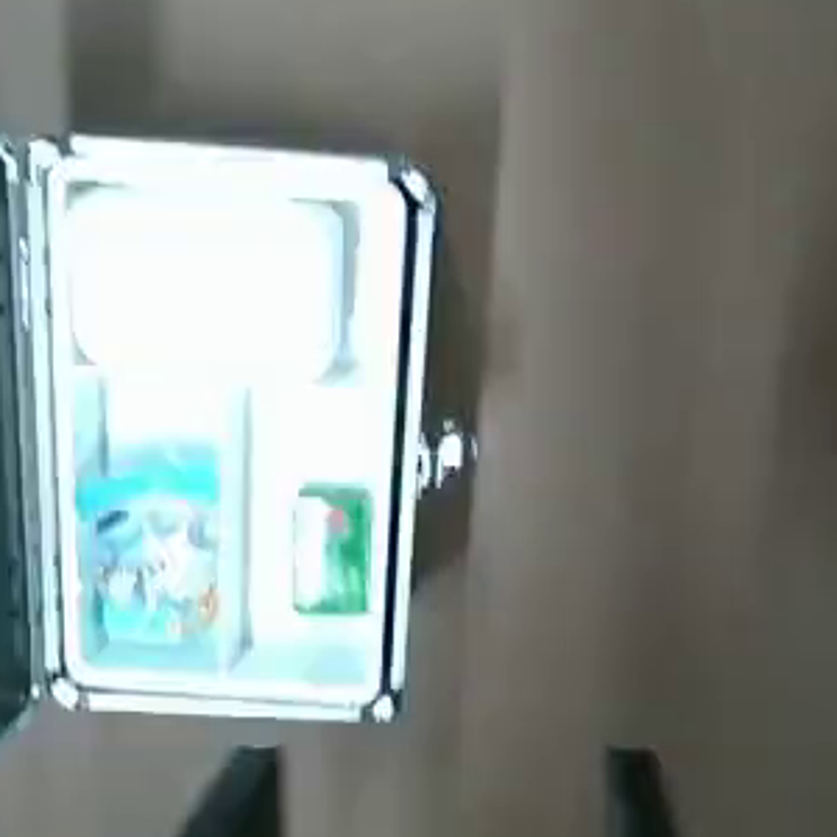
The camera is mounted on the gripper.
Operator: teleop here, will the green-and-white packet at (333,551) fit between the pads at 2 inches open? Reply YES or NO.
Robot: YES
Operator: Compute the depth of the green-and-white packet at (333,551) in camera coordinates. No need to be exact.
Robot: The depth of the green-and-white packet at (333,551) is 49 centimeters.
